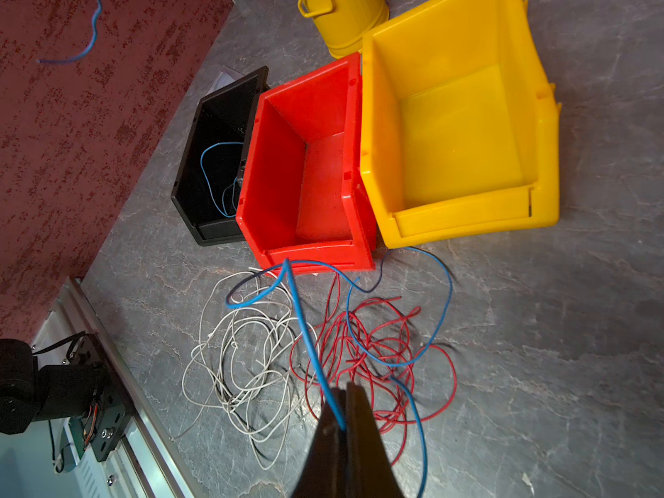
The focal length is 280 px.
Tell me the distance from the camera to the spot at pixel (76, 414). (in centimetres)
40.1 cm
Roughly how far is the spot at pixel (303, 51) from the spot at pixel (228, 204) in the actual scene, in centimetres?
25.5 cm
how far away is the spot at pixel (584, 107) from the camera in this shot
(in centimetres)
21.3 cm
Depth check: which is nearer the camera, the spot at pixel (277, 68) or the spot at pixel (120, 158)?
the spot at pixel (277, 68)
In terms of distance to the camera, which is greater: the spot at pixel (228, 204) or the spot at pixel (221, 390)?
the spot at pixel (228, 204)
